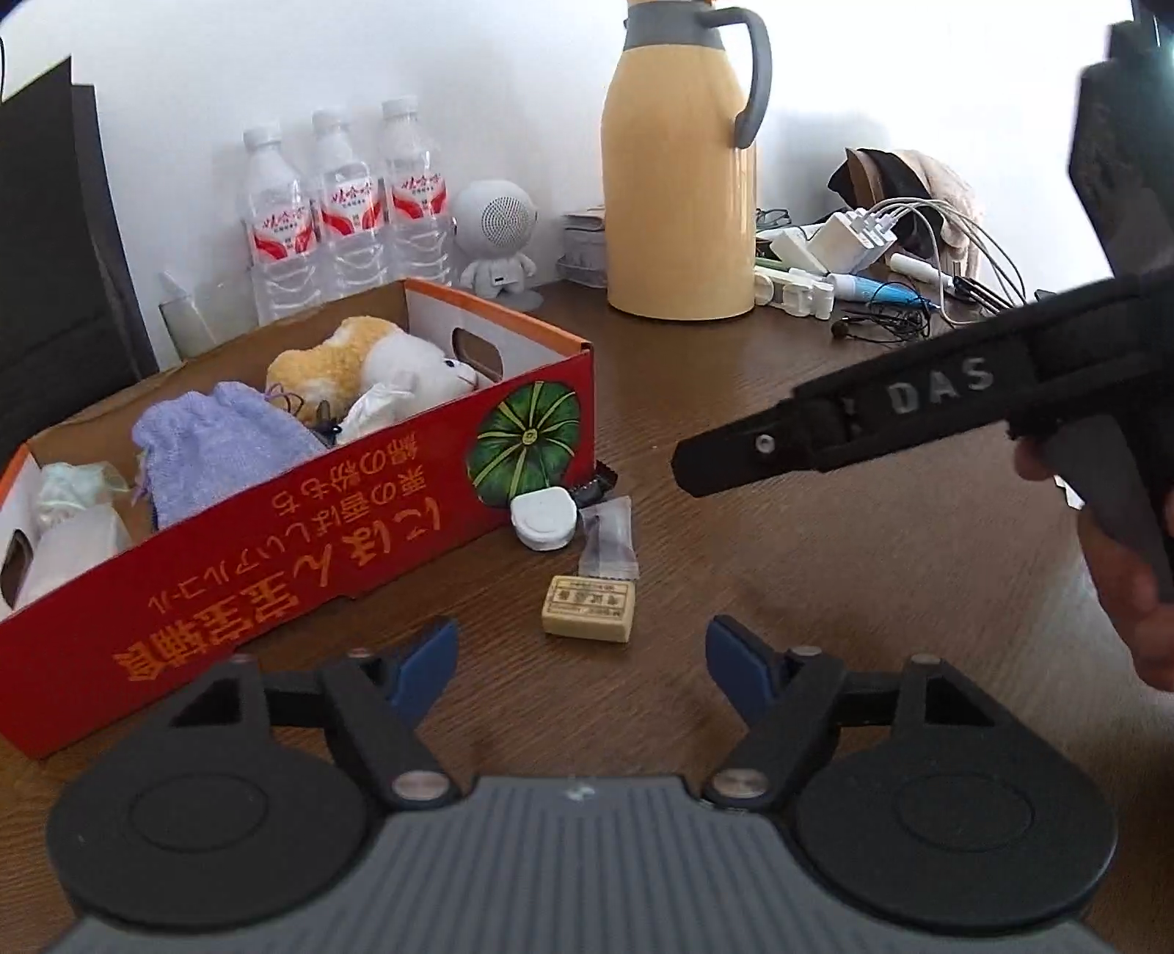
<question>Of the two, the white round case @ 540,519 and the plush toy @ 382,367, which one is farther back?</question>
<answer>It would be the plush toy.</answer>
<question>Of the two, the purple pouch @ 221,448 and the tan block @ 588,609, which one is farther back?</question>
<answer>It would be the purple pouch.</answer>
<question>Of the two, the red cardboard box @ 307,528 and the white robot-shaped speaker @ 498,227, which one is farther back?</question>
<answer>It would be the white robot-shaped speaker.</answer>
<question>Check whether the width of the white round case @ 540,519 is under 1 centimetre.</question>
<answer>no</answer>
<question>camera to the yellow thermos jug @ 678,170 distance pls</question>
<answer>That's 38.8 centimetres.</answer>
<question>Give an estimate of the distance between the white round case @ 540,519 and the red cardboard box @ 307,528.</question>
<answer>I get 9.7 centimetres.</answer>
